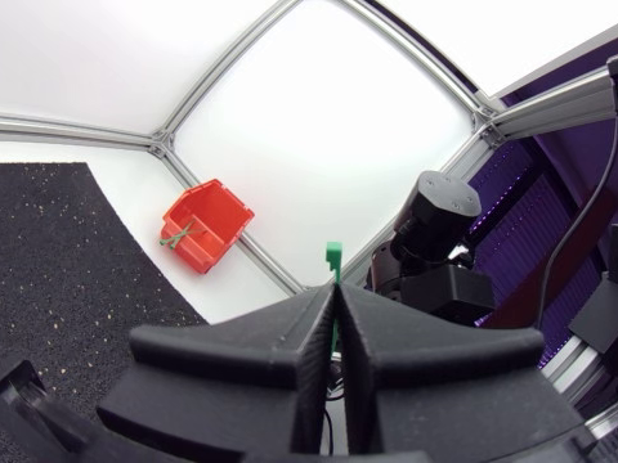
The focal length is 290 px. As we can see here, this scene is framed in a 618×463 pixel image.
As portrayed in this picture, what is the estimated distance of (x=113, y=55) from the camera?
17.88 inches

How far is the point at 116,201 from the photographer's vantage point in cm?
52.6

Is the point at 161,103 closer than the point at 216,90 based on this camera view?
Yes

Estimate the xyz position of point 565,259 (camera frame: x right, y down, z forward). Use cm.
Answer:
(206.4, 27.8, 168.7)

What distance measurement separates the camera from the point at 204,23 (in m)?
0.592

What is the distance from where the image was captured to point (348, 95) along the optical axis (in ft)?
2.457

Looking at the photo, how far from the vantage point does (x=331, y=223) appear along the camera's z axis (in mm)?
822

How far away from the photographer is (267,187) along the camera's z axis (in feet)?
2.730

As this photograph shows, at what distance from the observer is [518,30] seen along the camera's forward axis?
13.56 inches

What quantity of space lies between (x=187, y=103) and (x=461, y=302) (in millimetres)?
910

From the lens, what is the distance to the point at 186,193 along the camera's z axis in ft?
1.816

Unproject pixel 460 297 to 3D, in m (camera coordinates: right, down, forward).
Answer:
(0.089, 0.041, 0.154)

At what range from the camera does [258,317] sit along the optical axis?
2.54 inches

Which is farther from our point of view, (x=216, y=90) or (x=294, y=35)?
(x=216, y=90)

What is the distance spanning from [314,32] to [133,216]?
705mm

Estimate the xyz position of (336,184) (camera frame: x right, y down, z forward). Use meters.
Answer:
(0.076, -0.130, 0.800)

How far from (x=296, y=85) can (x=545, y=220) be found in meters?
2.614

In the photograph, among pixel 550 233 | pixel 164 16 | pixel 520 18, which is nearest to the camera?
pixel 520 18

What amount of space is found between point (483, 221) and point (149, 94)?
8.633 ft

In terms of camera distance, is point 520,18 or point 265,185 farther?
point 265,185

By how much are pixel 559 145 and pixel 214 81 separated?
2.658 meters

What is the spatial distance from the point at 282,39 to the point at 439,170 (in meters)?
0.612

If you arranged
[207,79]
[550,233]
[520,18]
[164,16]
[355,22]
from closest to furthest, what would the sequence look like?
[520,18] < [164,16] < [355,22] < [207,79] < [550,233]
